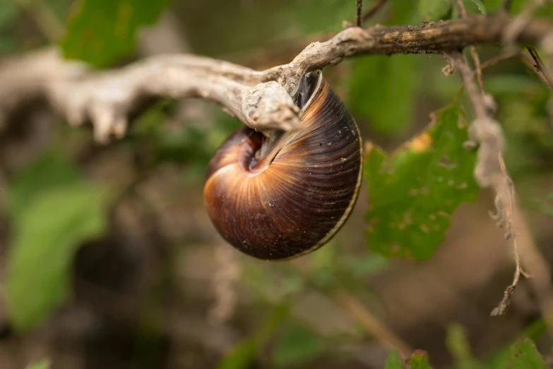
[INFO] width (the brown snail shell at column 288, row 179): 2.2 centimeters.
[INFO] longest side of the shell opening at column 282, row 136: 1.5 centimeters.
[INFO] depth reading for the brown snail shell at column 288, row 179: 8.0 centimeters.
